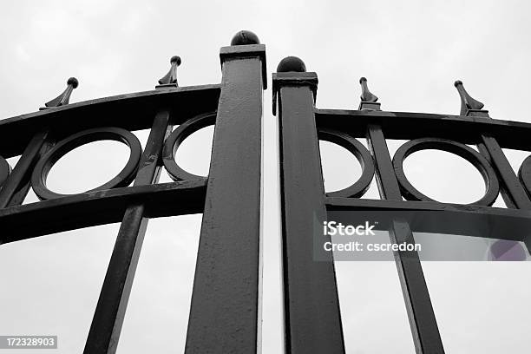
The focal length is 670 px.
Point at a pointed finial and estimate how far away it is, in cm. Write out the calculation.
Location: (62, 95)
Endpoints: (40, 109), (77, 81)
Apparent span = √((77 − 40)² + (109 − 81)²) = 46 px
Physical span ≈ 5.9 cm
Distance = focal length × physical span / apparent span = 670 × 5.9 / 46 = 85.9 cm
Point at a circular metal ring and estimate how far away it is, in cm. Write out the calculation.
Location: (79, 142)
Endpoints: (31, 175), (140, 145)
Apparent span = √((140 − 31)² + (175 − 145)²) = 113 px
Physical span ≈ 12.7 cm
Distance = focal length × physical span / apparent span = 670 × 12.7 / 113 = 75.3 cm
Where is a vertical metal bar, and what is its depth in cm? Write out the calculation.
Location: (405, 258)
Endpoints: (372, 125), (431, 352)
Apparent span = √((431 − 372)² + (352 − 125)²) = 235 px
Physical span ≈ 22.6 cm
Distance = focal length × physical span / apparent span = 670 × 22.6 / 235 = 64.4 cm
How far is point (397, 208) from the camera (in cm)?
69.7
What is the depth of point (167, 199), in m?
0.691
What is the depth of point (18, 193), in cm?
74.8
